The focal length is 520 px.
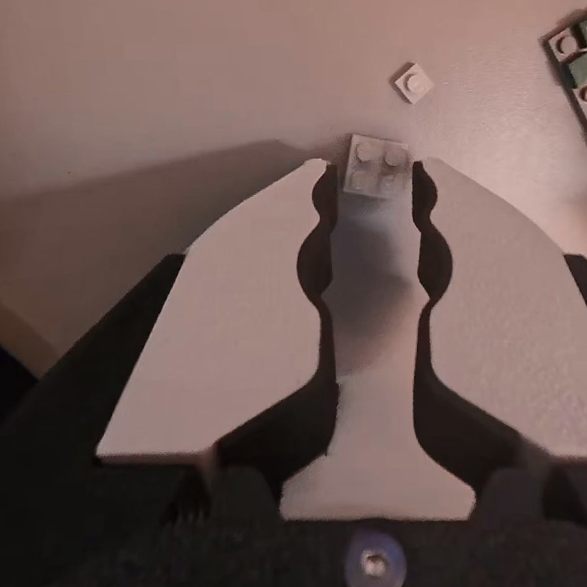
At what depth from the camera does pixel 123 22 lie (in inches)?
5.05

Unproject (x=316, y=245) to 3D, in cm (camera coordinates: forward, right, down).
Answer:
(10.0, 0.5, -1.0)

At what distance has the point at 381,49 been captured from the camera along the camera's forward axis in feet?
0.428

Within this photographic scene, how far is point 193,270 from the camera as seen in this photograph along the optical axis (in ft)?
0.313

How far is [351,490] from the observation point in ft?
0.599

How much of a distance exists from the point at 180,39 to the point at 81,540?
11.2cm

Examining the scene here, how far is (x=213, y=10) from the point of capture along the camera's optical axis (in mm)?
127

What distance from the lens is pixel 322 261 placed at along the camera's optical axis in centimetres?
10.7

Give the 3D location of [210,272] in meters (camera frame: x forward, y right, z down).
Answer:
(0.095, -0.013, -0.005)

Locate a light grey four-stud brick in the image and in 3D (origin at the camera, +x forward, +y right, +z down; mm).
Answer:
[377, 165], at (138, 24, -36)

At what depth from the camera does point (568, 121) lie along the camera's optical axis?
138mm

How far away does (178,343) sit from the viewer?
83 millimetres

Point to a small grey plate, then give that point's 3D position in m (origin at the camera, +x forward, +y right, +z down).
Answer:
(413, 83), at (0.130, 0.033, -0.057)
